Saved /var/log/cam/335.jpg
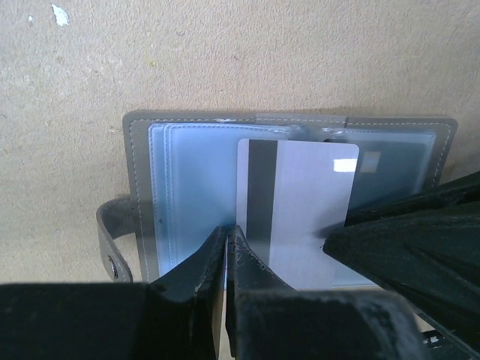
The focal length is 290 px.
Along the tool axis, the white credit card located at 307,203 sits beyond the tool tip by 0.6 cm.
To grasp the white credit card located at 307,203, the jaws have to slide right.
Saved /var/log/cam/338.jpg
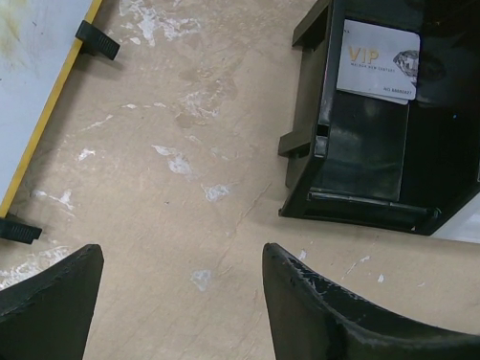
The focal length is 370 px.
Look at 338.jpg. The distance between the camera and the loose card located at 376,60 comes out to 30.6 cm.
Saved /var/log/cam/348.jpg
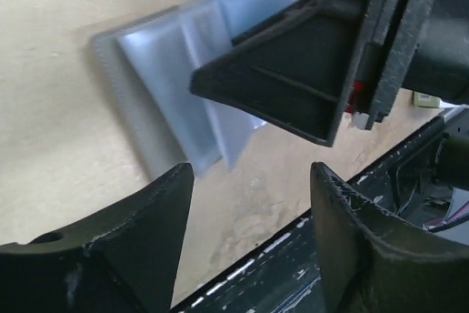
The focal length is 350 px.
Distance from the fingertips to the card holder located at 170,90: 9.4 cm.
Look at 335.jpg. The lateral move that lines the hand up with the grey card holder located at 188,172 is 1.7 cm left.
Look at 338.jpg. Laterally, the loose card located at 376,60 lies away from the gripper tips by 15.4 cm right.
